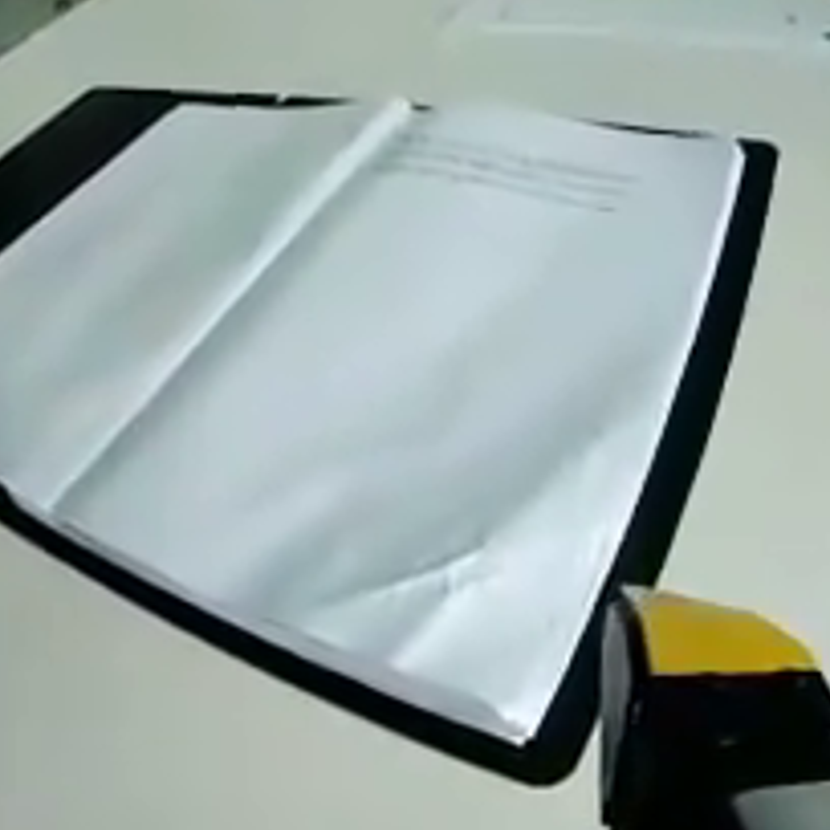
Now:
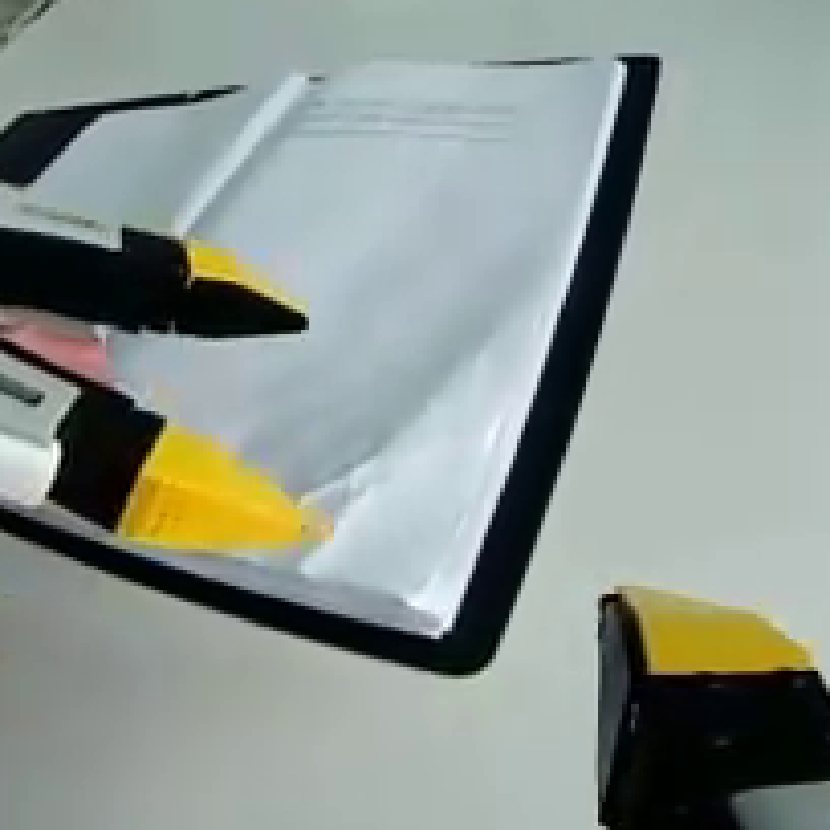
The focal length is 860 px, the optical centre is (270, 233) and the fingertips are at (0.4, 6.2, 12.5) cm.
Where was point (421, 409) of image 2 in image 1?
[525, 505]
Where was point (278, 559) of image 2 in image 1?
[364, 645]
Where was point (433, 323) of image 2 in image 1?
[538, 409]
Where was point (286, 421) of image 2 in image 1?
[379, 491]
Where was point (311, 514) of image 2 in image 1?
[404, 603]
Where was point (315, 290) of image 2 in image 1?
[414, 349]
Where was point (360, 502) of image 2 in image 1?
[457, 598]
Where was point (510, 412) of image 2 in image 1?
[612, 520]
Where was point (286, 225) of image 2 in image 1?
[385, 271]
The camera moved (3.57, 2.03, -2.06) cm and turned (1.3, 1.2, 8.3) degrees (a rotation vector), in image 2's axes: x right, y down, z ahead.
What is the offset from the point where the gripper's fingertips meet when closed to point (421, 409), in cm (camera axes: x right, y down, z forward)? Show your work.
In image 1: (525, 505)
Lens distortion: too large to triangulate
Depth by eye ~ 26.7 cm
Right of the camera ~ 4.8 cm
Down from the camera ~ 5.6 cm
From the fingertips = (right, down, depth) - fingertips = (4.8, 5.6, 26.7) - (0.4, 6.2, 12.5) = (4.4, -0.6, 14.2) cm
Between the fingers? no
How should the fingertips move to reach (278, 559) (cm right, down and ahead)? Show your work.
In image 1: (364, 645)
Lens distortion: too large to triangulate
Depth by eye ~ 23.6 cm
Right of the camera ~ 0.2 cm
Down from the camera ~ 9.4 cm
From the fingertips = (right, down, depth) - fingertips = (0.2, 9.4, 23.6) - (0.4, 6.2, 12.5) = (-0.2, 3.2, 11.1) cm
Between the fingers? no
